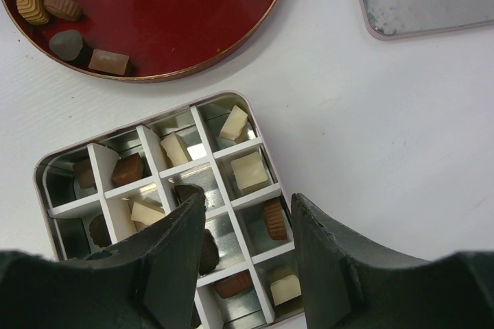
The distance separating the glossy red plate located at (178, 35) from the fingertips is twenty-three centimetres.
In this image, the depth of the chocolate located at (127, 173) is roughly twenty-four centimetres.
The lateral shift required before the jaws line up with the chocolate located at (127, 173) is ten centimetres to the left.
